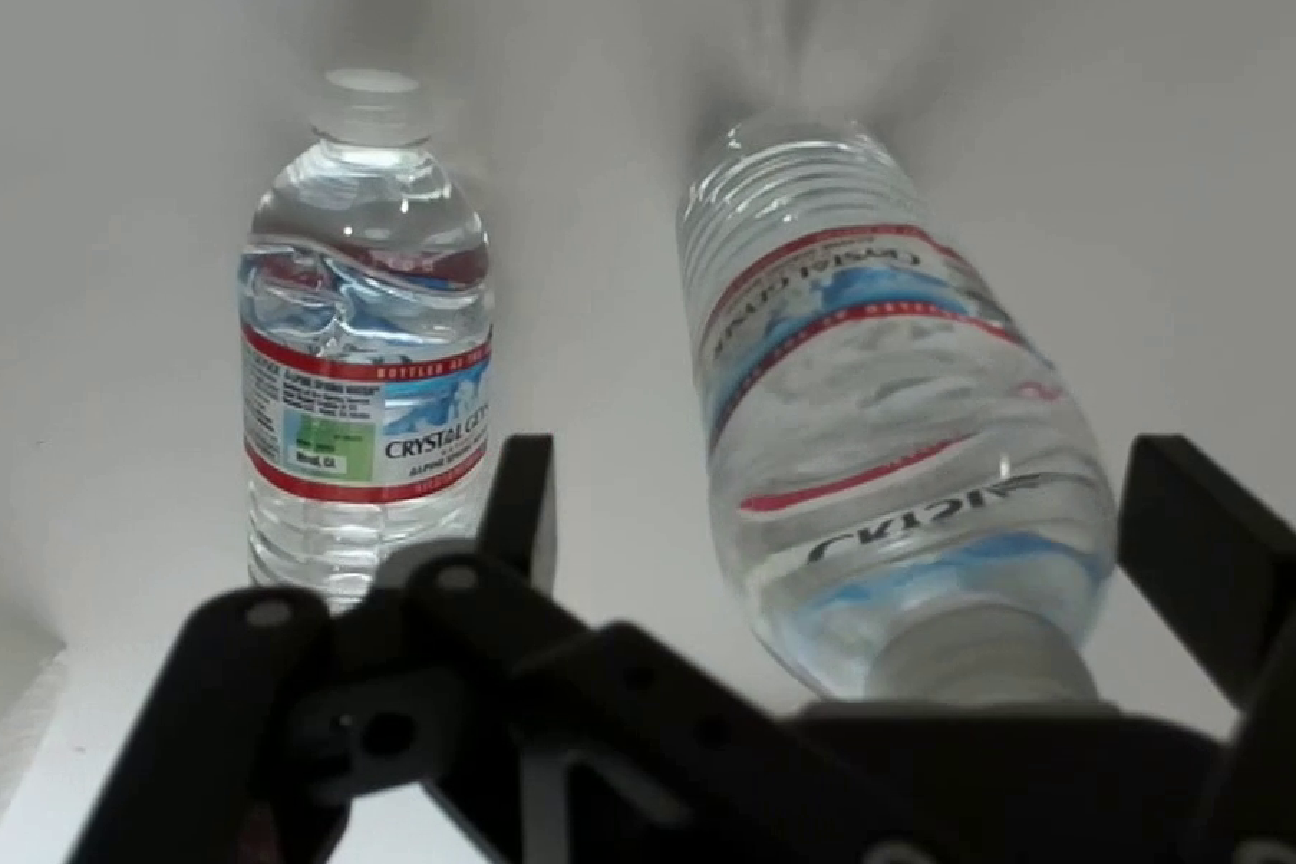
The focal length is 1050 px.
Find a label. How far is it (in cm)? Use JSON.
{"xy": [359, 431], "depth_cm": 24.9}
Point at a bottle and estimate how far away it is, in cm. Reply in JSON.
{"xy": [907, 488], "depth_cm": 14.7}
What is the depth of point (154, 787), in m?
0.09
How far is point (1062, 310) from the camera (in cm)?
32.4
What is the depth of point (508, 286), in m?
0.31
